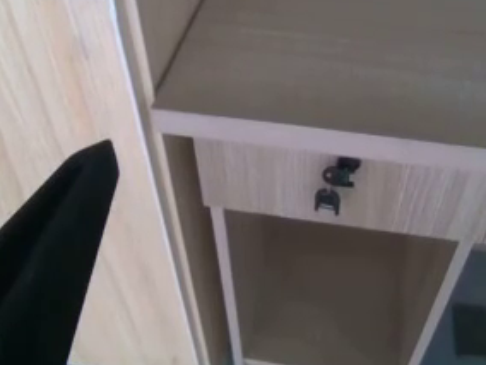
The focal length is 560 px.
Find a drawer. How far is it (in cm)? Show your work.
Pixel: (404, 197)
Endpoints: (200, 174), (474, 207)
Span in pixels = √((474 - 200)² + (207 - 174)²) = 276 px
Physical span ≈ 26.1 cm
Distance = focal length · physical span / span in pixels = 560 · 26.1 / 276 = 53.0 cm
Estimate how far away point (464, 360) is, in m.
1.03
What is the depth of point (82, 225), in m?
0.11
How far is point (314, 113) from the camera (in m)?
0.48
